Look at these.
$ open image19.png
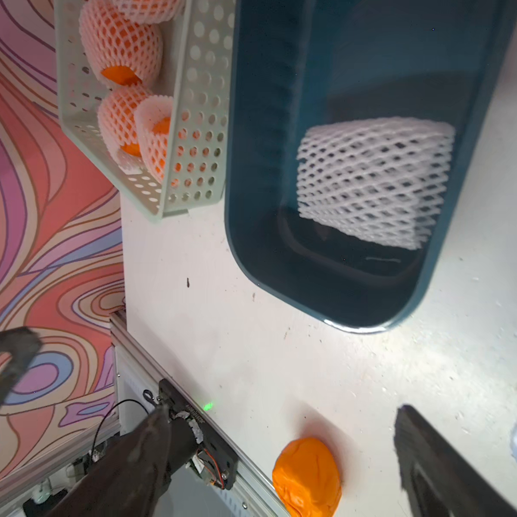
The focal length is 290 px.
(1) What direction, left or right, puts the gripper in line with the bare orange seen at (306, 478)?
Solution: Right.
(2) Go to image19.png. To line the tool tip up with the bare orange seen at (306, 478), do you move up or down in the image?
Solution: Down.
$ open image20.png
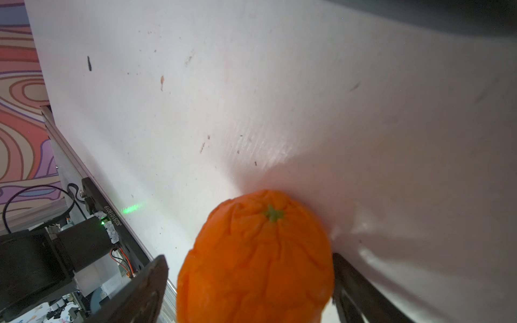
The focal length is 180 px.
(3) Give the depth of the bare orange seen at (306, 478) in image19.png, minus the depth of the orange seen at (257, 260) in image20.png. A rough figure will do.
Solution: 225 mm.
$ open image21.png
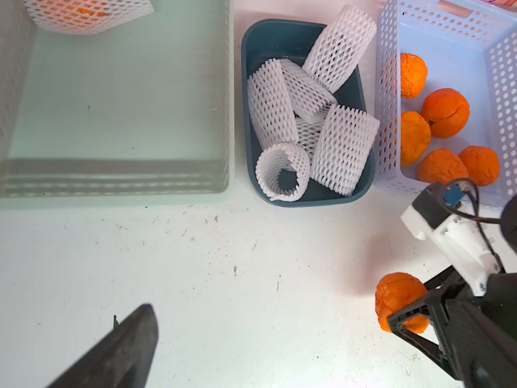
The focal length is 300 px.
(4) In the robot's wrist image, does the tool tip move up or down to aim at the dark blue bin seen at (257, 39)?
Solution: Up.
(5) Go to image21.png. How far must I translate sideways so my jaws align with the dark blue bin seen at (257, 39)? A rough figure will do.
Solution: 63 mm left.
